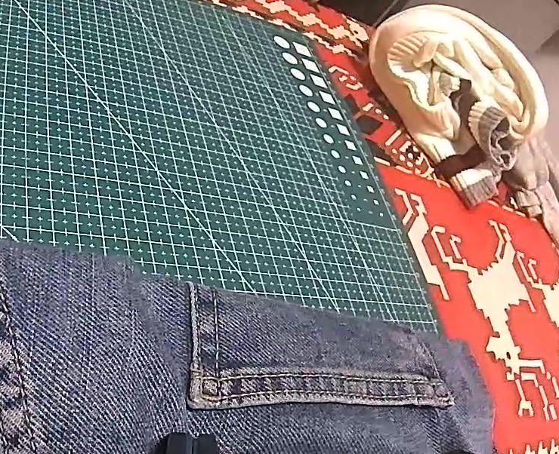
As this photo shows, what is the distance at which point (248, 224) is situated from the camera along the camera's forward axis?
261 mm

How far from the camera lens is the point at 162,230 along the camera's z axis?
0.751ft

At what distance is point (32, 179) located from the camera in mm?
206

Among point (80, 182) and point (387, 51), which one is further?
point (387, 51)

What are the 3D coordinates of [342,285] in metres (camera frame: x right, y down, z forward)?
(0.031, 0.028, 0.273)

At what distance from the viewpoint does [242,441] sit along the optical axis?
0.158m

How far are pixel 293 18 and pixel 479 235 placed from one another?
0.230m

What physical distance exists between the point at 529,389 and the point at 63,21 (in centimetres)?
35.6

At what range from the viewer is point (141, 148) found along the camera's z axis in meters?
0.251

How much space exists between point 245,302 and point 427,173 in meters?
0.257

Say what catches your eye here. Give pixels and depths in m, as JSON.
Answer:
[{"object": "green cutting mat", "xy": [77, 95], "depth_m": 0.250}]

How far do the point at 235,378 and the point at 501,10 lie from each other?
162.8cm

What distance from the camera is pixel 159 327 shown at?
0.543 feet

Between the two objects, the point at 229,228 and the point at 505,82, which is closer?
the point at 229,228

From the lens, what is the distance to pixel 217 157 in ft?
0.914

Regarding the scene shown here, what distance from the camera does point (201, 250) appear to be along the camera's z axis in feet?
0.769

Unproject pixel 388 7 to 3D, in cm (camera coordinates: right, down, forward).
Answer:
(31.5, -61.3, 146.2)

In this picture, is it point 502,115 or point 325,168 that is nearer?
point 325,168
